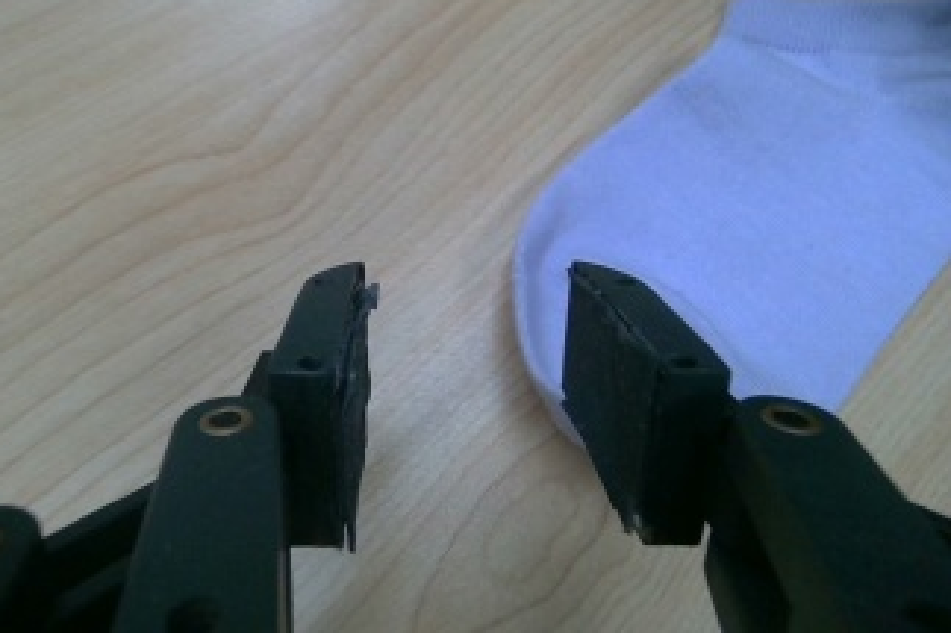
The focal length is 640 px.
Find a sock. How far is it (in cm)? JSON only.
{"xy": [787, 189], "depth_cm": 16.7}
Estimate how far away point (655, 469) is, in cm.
7.1
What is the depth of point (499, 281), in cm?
15.5
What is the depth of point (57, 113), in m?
0.178
